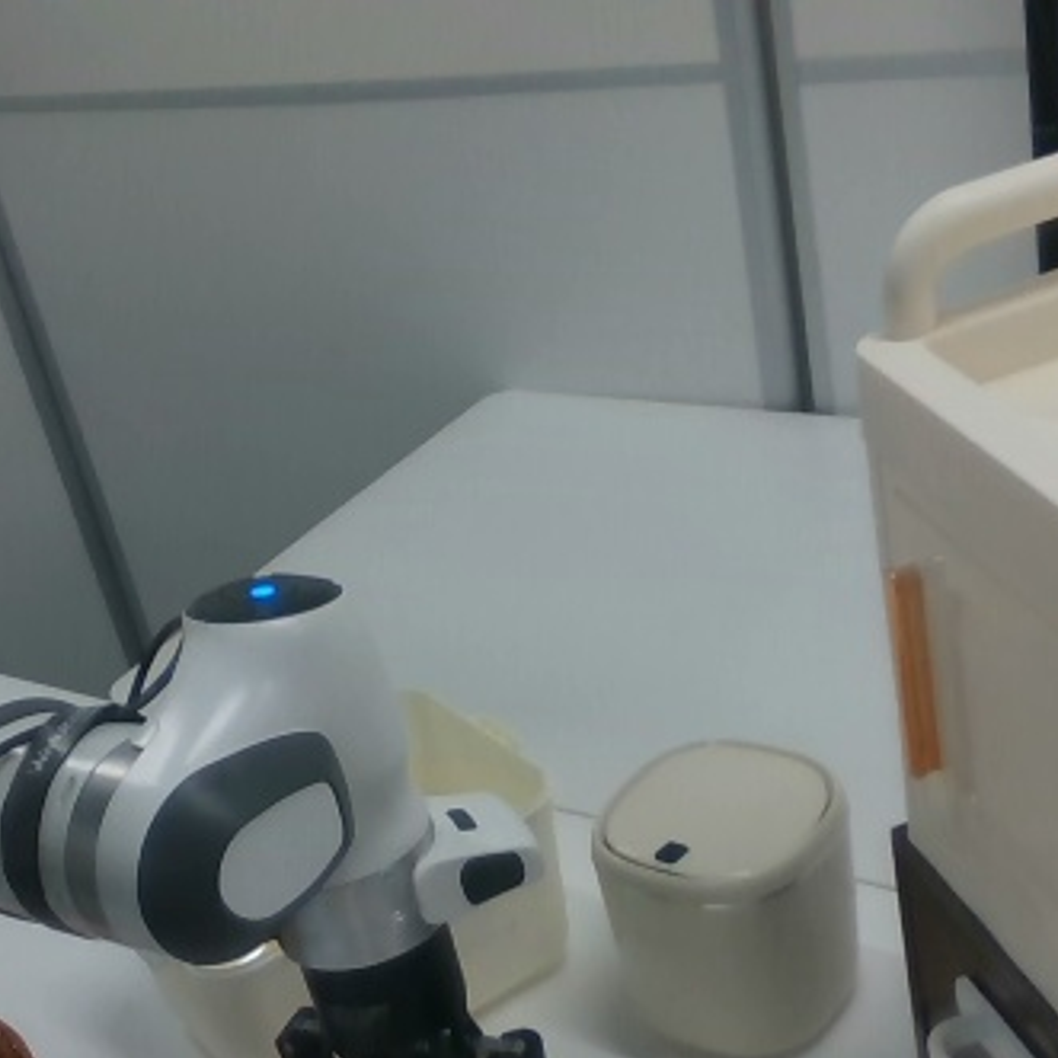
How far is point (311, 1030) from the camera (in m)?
0.99
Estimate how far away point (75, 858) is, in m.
0.80
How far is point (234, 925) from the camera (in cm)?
79.4
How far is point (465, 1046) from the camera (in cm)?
94.0
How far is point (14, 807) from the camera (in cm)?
82.3
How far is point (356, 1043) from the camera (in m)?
0.93
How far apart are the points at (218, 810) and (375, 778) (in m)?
0.10
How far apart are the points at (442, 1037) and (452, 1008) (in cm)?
1.6
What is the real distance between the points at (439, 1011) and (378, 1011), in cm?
3.2
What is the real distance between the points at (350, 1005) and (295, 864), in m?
0.13
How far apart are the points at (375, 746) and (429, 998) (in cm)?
13.9
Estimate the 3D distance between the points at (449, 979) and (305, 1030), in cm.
10.1
